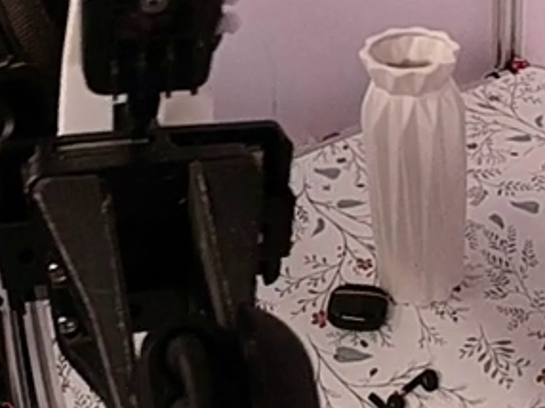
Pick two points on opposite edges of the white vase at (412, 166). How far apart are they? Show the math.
Real size ~ 7.5 cm
Edges: (368, 168), (465, 165)
Size in pixels = sqrt((465 - 368)**2 + (168 - 165)**2) = 97 px
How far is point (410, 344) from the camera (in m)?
0.548
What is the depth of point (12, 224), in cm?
19.0
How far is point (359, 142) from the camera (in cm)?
78.0
